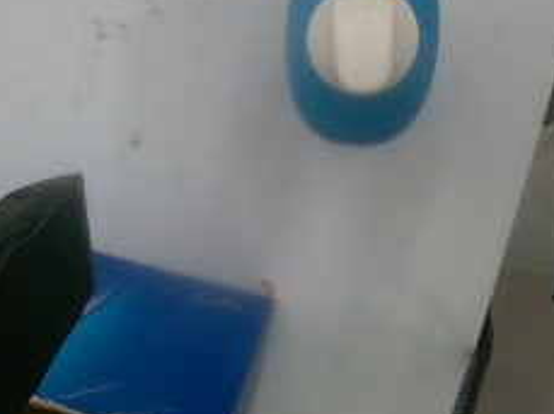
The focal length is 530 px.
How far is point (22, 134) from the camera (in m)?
0.376
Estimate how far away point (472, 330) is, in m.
0.348
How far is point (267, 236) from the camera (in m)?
0.360
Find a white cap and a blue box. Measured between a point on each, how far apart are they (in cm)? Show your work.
White cap: at (361, 32), depth ≈ 14.6 cm
Blue box: at (151, 376), depth ≈ 25.9 cm
Gap in the image plane ≈ 16.6 cm
Depth gap = 25.9 - 14.6 = 11.3 cm
Straight-line distance = sqrt(gap in the image plane^2 + depth gap^2) = sqrt(16.6^2 + 11.3^2) = 20.1 cm
